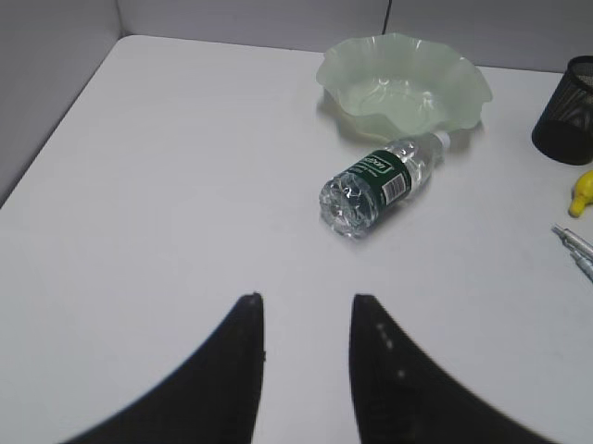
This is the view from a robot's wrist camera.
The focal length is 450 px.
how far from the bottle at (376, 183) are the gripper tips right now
326 mm
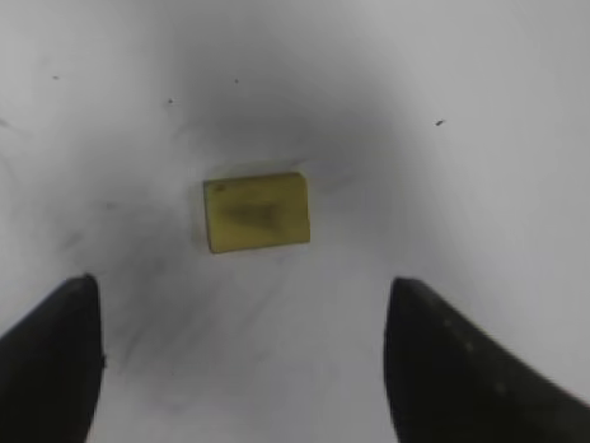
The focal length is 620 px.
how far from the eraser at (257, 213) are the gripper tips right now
73 mm
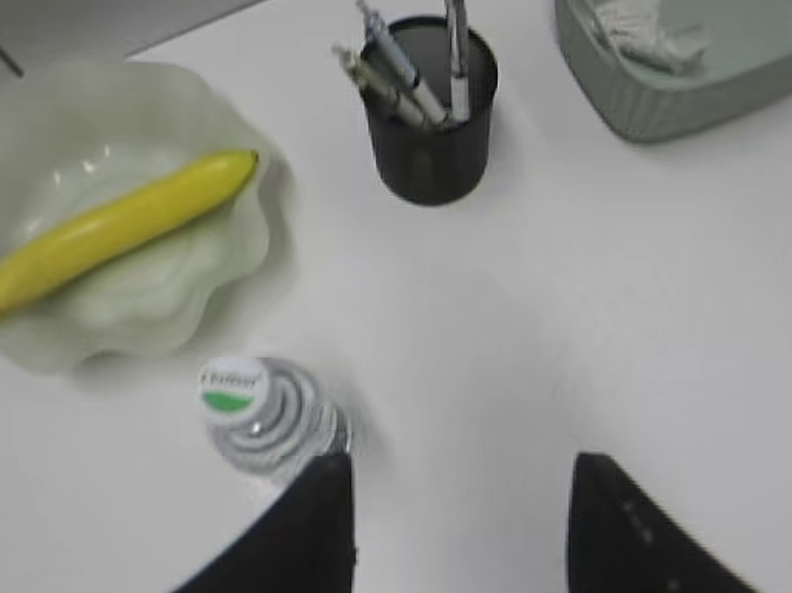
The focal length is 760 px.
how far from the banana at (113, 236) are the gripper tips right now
424 mm
